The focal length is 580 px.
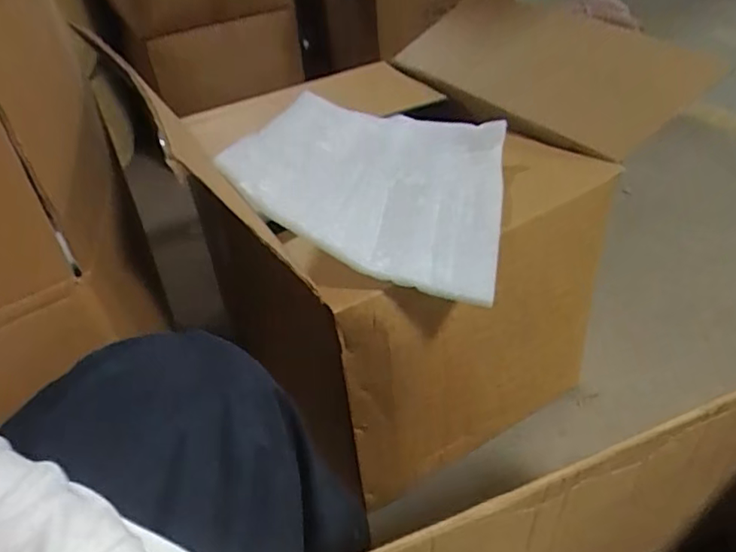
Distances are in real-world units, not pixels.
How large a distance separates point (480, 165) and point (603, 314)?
440mm

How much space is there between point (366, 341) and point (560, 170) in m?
0.296

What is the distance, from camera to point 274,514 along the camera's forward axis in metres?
0.342

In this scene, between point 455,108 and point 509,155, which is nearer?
point 509,155

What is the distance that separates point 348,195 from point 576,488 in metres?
0.378

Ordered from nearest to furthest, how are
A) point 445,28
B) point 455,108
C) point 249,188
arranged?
point 249,188
point 455,108
point 445,28

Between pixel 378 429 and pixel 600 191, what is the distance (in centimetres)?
37.1

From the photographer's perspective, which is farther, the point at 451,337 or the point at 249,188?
the point at 451,337

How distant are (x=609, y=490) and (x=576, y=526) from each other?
48 mm

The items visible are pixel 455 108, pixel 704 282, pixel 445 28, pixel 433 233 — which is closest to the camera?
pixel 433 233

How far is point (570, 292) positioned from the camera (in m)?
0.688

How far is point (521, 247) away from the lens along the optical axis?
613 millimetres

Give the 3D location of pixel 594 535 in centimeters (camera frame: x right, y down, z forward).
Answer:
(19.3, 22.1, 49.2)

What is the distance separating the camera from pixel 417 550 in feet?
1.196

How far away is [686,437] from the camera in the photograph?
1.435ft

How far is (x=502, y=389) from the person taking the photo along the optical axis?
0.726 meters

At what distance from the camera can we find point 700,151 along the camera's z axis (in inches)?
51.03

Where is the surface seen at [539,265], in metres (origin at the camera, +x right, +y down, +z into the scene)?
(0.189, -0.012, 0.636)

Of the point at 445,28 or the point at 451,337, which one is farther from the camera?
the point at 445,28

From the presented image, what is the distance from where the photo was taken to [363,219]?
60.8cm

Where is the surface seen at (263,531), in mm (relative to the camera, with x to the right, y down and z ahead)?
(-61, 148, 336)

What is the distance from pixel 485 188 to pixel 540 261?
0.101 m

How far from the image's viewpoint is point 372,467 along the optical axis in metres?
0.745
